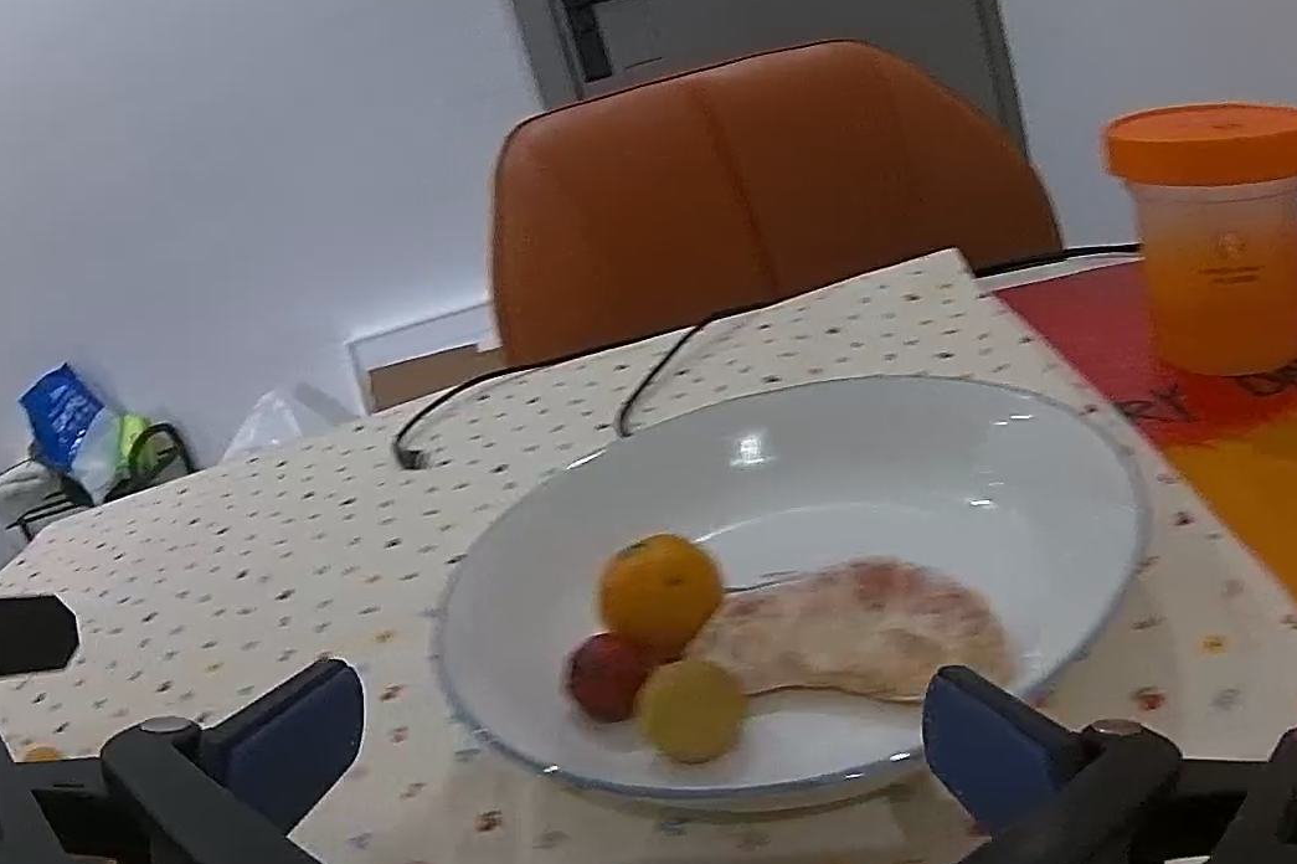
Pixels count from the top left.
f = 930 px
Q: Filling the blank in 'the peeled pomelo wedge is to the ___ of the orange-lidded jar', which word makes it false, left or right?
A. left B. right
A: B.
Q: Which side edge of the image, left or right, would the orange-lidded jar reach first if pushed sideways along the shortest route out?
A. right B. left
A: A.
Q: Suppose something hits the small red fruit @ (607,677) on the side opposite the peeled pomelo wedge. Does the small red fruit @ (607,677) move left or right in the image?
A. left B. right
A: B.
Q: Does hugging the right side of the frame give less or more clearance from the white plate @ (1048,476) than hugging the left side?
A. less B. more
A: A.
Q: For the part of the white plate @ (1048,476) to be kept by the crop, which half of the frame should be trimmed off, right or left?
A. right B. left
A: B.
